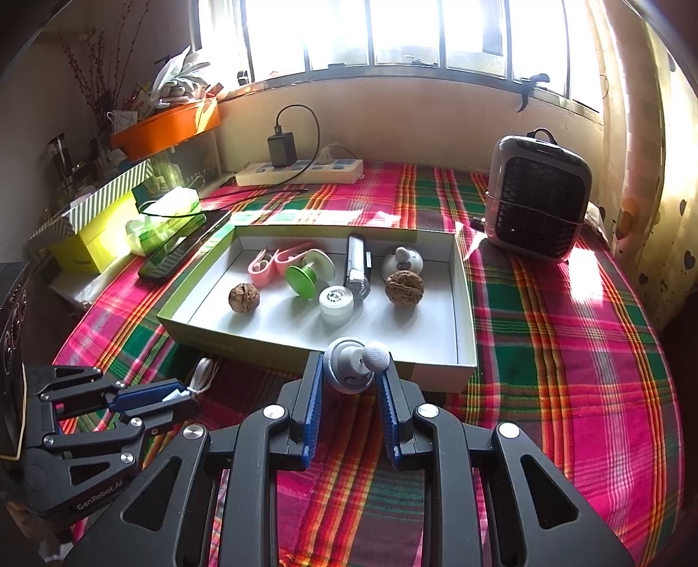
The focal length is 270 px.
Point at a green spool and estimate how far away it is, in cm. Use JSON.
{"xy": [306, 273], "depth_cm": 21.5}
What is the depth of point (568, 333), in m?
0.181
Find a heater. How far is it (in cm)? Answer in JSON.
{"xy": [539, 200], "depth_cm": 20.9}
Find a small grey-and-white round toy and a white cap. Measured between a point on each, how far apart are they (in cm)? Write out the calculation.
Small grey-and-white round toy: at (350, 374), depth ≈ 10.9 cm
White cap: at (335, 303), depth ≈ 20.5 cm
Gap in the image plane ≈ 2.8 cm
Depth gap = 20.5 - 10.9 = 9.6 cm
Straight-line distance = sqrt(gap in the image plane^2 + depth gap^2) = sqrt(2.8^2 + 9.6^2) = 10.0 cm
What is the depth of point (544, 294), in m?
0.219
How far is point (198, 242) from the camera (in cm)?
32.0
